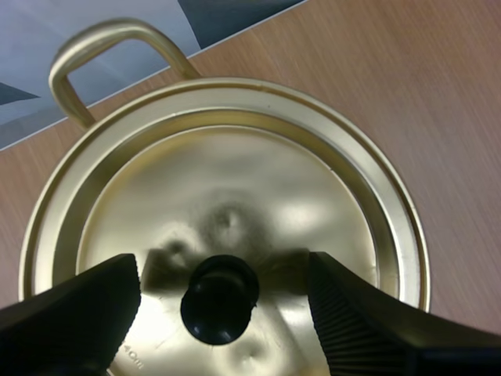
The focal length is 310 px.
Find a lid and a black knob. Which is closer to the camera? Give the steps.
Lid: pixel (240, 168), depth ≈ 13.6 cm
Black knob: pixel (220, 299), depth ≈ 10.3 cm
Compare the depths: 10.3 < 13.6
Closer: black knob
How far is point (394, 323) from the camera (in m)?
0.063
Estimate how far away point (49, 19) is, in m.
0.162
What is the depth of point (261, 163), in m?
0.136
